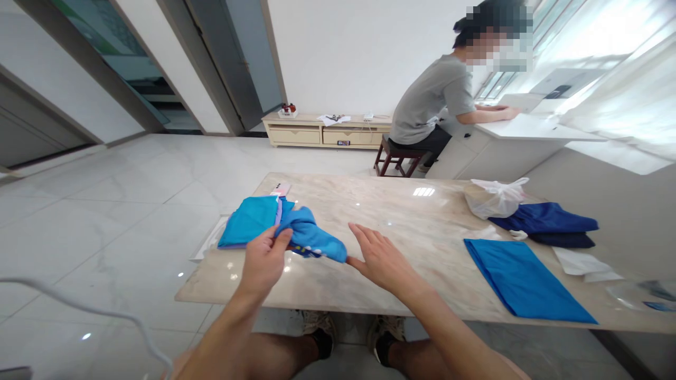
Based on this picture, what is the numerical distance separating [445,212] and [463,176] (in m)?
0.554

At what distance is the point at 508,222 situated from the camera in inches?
24.50

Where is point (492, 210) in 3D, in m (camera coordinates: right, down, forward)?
(0.579, 0.099, 0.604)

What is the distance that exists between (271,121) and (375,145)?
4.088ft

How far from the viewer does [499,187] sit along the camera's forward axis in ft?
1.995

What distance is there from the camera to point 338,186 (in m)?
0.818

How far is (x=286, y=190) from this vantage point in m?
0.759

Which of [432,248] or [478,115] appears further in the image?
[478,115]

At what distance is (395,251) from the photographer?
0.317 metres

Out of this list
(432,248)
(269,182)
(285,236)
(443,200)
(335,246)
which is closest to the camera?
(285,236)

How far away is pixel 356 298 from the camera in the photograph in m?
0.429

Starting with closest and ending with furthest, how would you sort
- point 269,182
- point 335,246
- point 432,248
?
point 335,246 → point 432,248 → point 269,182

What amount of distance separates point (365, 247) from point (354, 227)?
6.1 cm

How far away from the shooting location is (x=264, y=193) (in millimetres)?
761

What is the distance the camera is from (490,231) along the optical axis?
0.609 m

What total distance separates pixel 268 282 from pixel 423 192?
2.510ft

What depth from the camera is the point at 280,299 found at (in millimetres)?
428

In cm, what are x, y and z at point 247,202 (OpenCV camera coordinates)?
(-33.6, 6.2, 62.9)

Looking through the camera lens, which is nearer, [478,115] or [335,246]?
[335,246]

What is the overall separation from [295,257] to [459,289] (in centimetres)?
47.6

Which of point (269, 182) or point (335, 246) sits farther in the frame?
point (269, 182)

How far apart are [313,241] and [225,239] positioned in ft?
1.249

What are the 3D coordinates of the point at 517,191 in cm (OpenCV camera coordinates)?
(67.4, 0.4, 60.9)
